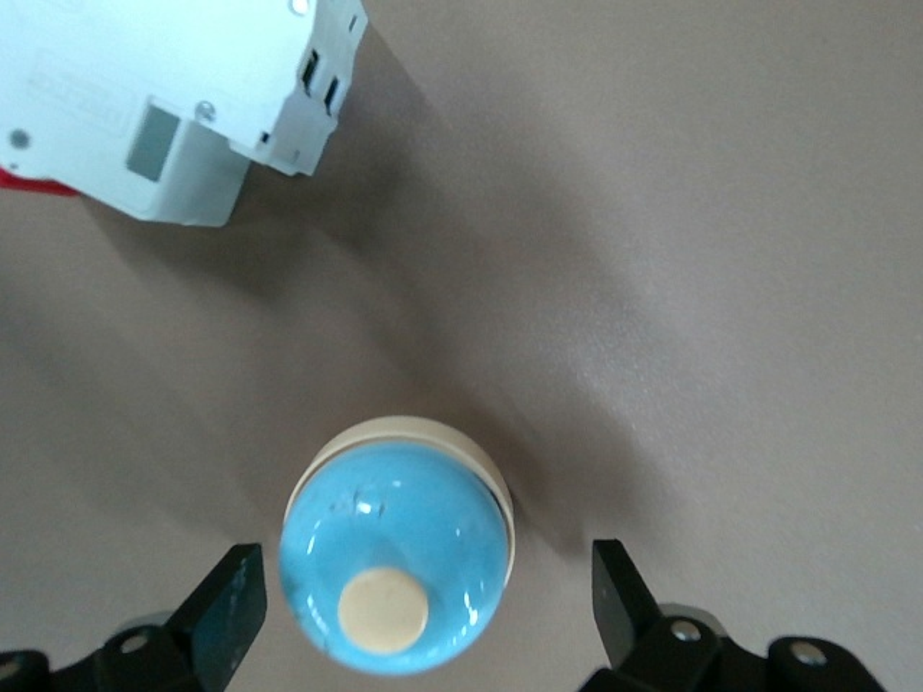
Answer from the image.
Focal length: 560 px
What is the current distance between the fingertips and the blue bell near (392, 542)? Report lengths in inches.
roughly 1.7 inches

